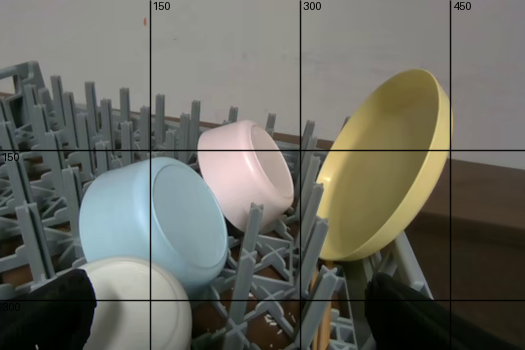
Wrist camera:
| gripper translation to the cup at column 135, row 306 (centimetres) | left: 3.6; down: 2.6; forward: 1.6 |
